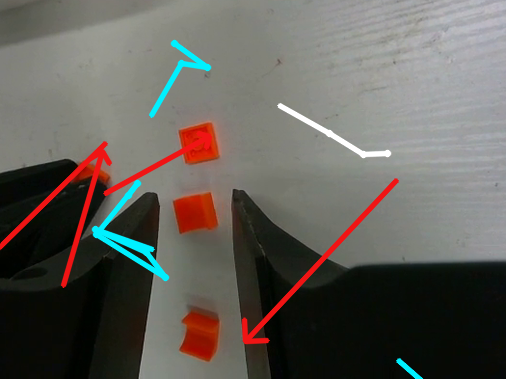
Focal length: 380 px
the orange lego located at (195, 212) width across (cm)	1.9
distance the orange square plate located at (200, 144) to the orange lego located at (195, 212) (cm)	3.1
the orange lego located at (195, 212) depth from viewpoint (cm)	17.4
